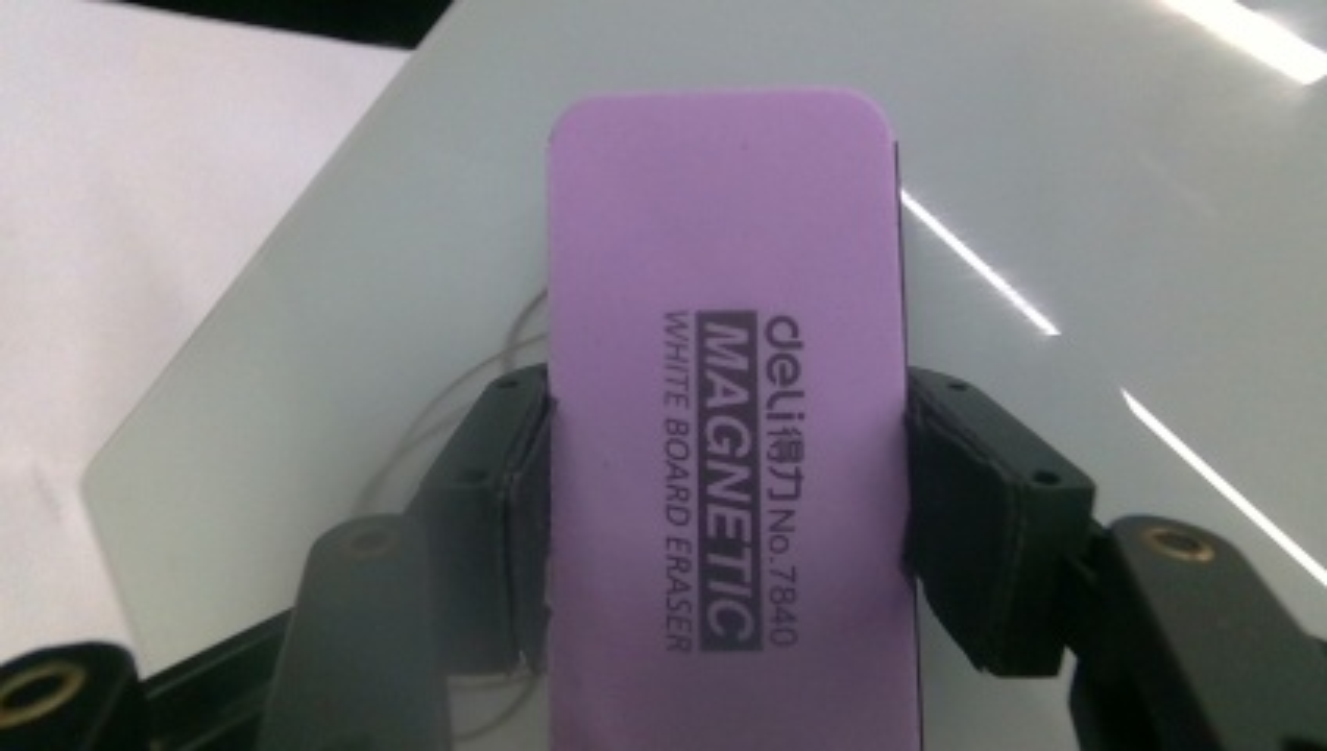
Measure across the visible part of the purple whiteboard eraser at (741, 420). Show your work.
Actual span ≈ 4.2 cm
Endpoints: (555, 420), (902, 420)
Apparent span = 902 − 555 = 347 px
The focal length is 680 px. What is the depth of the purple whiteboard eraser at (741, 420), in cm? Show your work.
Depth = focal length × actual span / apparent span = 680 × 4.2 / 347 = 8.2 cm
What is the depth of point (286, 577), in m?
0.175
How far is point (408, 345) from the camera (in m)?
0.164
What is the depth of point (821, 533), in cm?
8.0
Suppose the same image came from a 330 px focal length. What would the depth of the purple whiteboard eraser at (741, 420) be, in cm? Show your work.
Depth = focal length × actual span / apparent span = 330 × 4.2 / 347 = 4.0 cm
